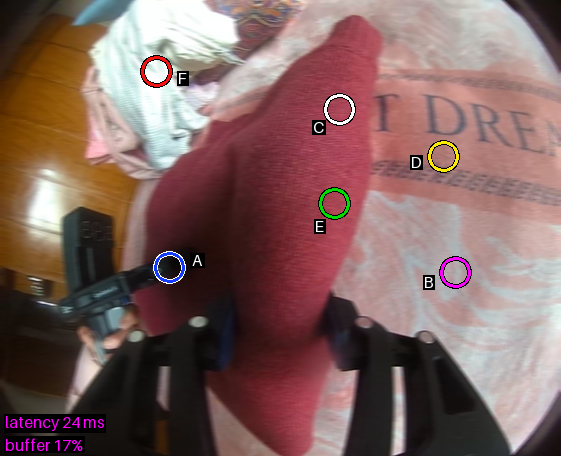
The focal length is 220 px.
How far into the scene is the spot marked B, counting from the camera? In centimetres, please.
10 cm
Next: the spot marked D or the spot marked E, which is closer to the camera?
the spot marked E
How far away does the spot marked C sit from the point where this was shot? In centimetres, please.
9 cm
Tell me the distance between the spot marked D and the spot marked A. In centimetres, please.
23 cm
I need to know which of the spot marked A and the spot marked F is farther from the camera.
the spot marked F
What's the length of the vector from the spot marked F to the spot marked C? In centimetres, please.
34 cm
